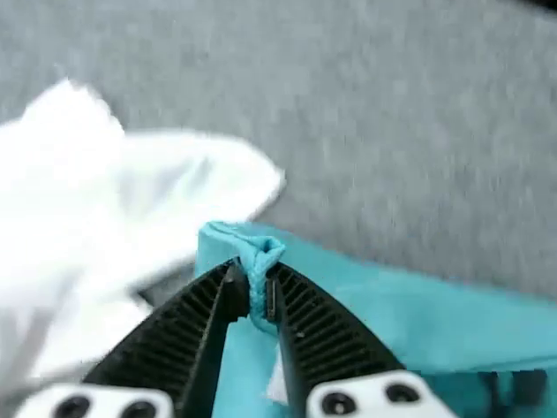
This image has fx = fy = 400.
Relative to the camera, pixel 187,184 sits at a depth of 0.240 m.
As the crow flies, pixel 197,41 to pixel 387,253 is 0.184 m.
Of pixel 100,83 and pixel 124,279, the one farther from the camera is pixel 100,83.
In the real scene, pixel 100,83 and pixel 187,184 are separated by 0.091 m, point to point.
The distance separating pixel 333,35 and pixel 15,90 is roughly 0.209 m.
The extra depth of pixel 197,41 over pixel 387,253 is 0.041 m.
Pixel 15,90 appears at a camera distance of 0.253 m.
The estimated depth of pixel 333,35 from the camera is 0.269 m.
